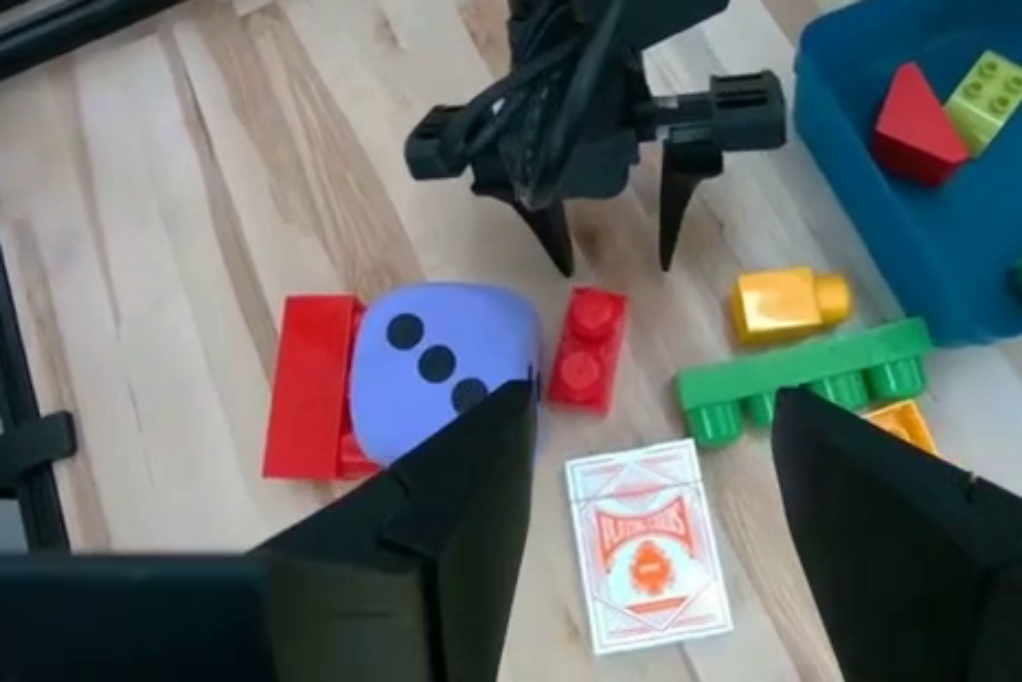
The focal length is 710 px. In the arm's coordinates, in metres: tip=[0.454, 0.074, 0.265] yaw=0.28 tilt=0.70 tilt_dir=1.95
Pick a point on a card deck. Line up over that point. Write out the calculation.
Card deck: at (648, 558)
Spot straight below the gripper: (655, 498)
Gap right in the image ≈ -0.004 m
Gap up in the image ≈ -0.028 m
Image right, in the arm's axes = (cos(yaw), sin(yaw)) = (cos(0.28), sin(0.28)) = (0.961, 0.276)
Image up, in the arm's axes = (-sin(yaw), cos(yaw)) = (-0.276, 0.961)
Move = gap right × image right + gap up × image up = -0.004 × (0.961, 0.276) + (-0.028) × (-0.276, 0.961) = (0.004, -0.028) m
New position = tip + move = (0.454, 0.074) + (0.004, -0.028) = (0.458, 0.046) m
Length of the move = √(0.004² + (-0.028)²) = 0.028 m
Lined up before moving (within 0.02 m)? 0.028 ≥ 0.02, so no
